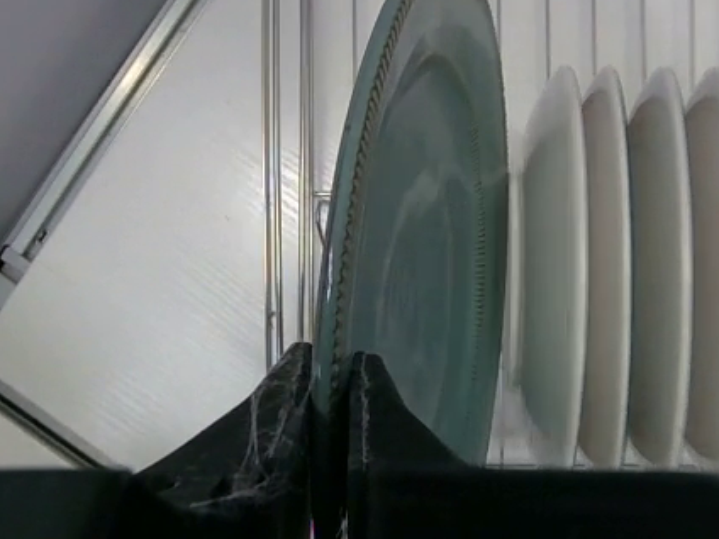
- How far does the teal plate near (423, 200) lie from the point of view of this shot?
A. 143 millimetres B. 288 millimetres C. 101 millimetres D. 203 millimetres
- D.
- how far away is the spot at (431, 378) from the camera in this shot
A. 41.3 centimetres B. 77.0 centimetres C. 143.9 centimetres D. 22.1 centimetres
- D.
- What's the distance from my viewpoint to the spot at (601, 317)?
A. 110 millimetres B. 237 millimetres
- B.
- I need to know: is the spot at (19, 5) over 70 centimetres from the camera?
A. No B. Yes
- A.
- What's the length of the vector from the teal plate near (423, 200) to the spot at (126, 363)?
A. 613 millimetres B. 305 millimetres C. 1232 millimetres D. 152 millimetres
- B.
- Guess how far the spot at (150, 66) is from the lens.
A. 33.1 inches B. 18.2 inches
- B.
